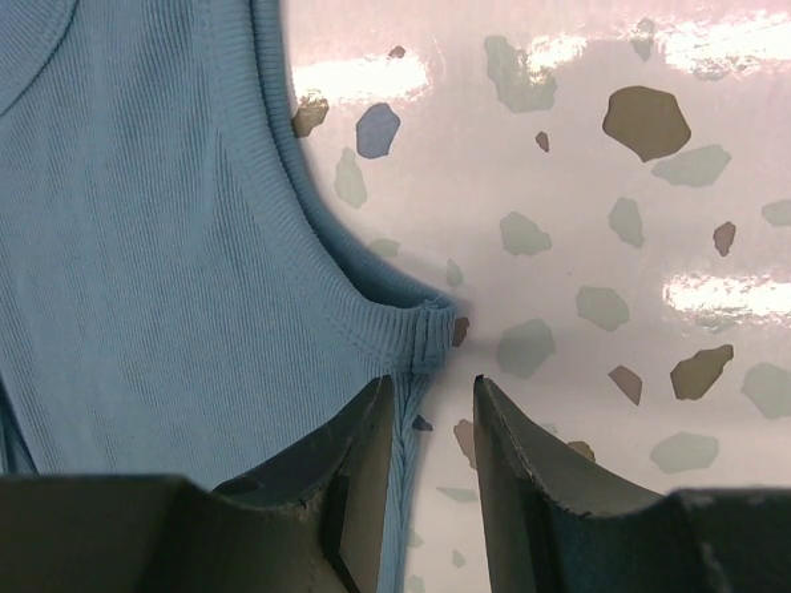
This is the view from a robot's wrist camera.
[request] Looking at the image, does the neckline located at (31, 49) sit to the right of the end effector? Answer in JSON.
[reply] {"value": false}
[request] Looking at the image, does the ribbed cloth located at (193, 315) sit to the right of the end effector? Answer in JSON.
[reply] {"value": false}
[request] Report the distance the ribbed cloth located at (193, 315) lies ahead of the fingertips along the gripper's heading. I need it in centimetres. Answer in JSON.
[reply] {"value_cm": 4.2}
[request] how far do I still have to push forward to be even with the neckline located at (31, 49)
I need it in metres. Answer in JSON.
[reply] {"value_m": 0.092}
